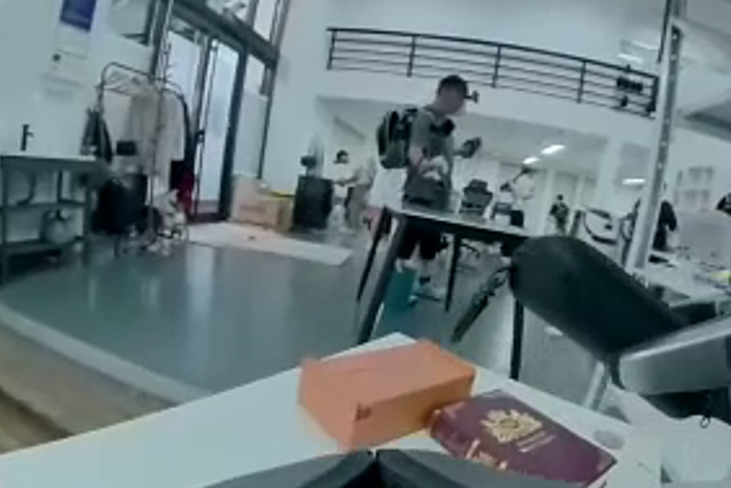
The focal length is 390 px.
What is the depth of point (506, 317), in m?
2.932
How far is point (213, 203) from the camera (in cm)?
491.7
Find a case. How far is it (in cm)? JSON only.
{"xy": [387, 393], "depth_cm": 51.9}
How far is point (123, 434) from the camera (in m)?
0.418
